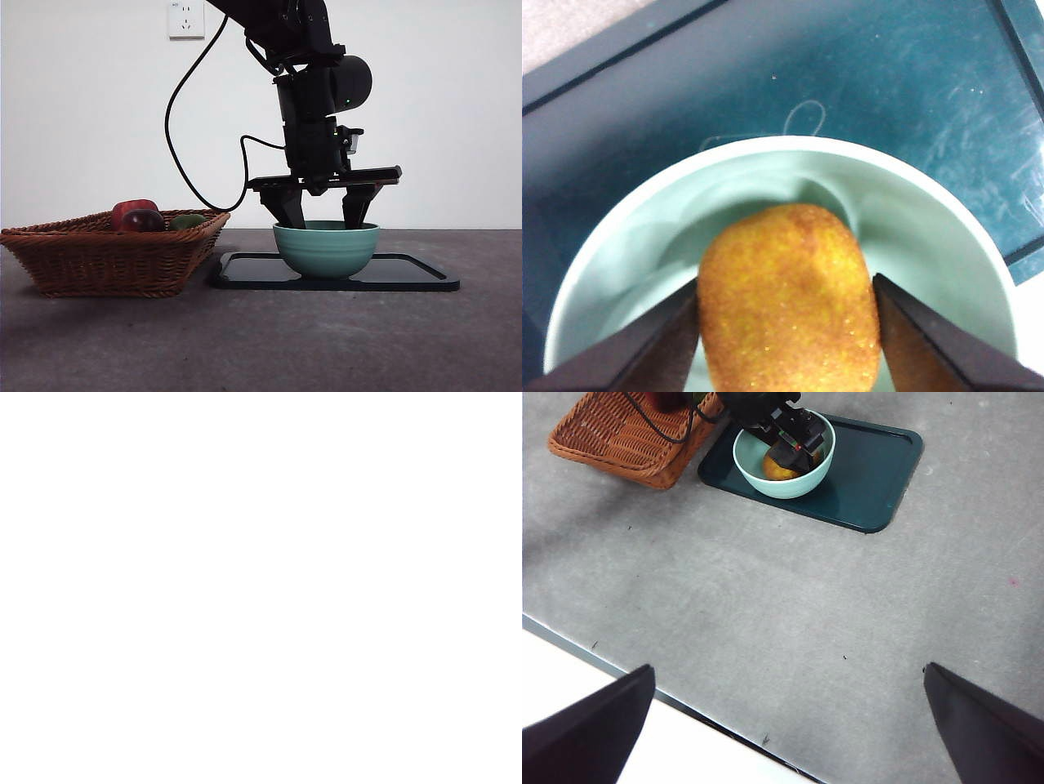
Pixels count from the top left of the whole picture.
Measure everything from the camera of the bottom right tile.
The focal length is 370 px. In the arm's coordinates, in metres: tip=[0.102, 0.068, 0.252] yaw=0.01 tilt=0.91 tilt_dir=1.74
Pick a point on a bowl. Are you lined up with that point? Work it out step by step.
Bowl: at (747, 469)
Where the gripper would land, going straight down: (841, 752)
Gap right in the image: about -0.088 m
Gap up in the image: about 0.302 m
Image right, in the arm's axes = (cos(yaw), sin(yaw)) = (cos(0.01), sin(0.01)) = (1.000, 0.010)
Image up, in the arm's axes = (-sin(yaw), cos(yaw)) = (-0.010, 1.000)
Move = gap right * image right + gap up * image up = -0.088 * (1.000, 0.010) + 0.302 * (-0.010, 1.000) = (-0.091, 0.301) m
Goal = tip + move = (0.102, 0.068) + (-0.091, 0.301) = (0.011, 0.369) m
Length of the move = sqrt((-0.091)^2 + 0.301^2) = 0.314 m
Lined up (within 0.02 m)? 0.314 >= 0.02, so no
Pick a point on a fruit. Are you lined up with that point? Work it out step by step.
Fruit: at (776, 469)
Where the gripper would land, going straight down: (841, 752)
Gap right in the image: about -0.053 m
Gap up in the image: about 0.301 m
Image right, in the arm's axes = (cos(yaw), sin(yaw)) = (cos(0.01), sin(0.01)) = (1.000, 0.010)
Image up, in the arm's axes = (-sin(yaw), cos(yaw)) = (-0.010, 1.000)
Move = gap right * image right + gap up * image up = -0.053 * (1.000, 0.010) + 0.301 * (-0.010, 1.000) = (-0.056, 0.300) m
Goal = tip + move = (0.102, 0.068) + (-0.056, 0.300) = (0.046, 0.368) m
Length of the move = sqrt((-0.056)^2 + 0.300^2) = 0.305 m
Lined up (within 0.02 m)? 0.305 >= 0.02, so no
